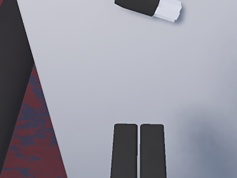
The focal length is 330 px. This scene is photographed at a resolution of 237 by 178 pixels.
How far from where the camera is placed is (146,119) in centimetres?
29.9

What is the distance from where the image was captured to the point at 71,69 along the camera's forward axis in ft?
0.841

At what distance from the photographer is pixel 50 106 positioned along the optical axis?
0.289 metres

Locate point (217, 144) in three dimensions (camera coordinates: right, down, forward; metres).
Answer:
(0.098, 0.055, 0.325)

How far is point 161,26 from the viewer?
0.737 feet

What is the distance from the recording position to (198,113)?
0.954 ft

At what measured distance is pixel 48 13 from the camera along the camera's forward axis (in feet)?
0.723

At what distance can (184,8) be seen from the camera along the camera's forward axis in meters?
0.214

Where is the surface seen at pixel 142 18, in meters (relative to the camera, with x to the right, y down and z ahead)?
(0.016, -0.047, 0.221)

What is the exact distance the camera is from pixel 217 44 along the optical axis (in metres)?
0.235

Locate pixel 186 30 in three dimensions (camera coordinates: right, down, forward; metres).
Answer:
(0.047, -0.040, 0.227)

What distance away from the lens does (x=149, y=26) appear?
0.225m
